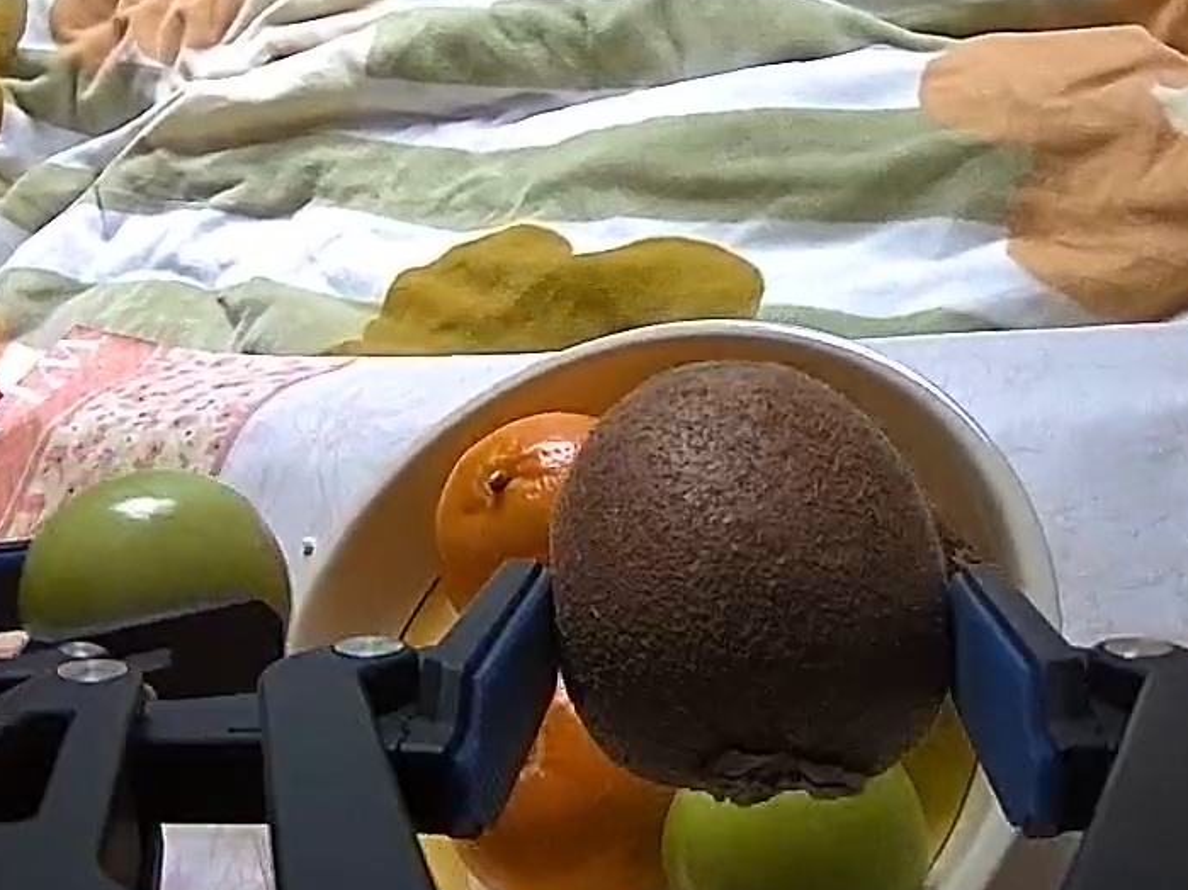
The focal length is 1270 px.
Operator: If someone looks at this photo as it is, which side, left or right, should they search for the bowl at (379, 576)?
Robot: Left
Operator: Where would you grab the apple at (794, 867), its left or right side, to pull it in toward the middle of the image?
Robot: Left
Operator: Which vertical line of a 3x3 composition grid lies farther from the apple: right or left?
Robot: Left
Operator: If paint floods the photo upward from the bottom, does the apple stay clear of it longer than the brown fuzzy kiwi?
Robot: No
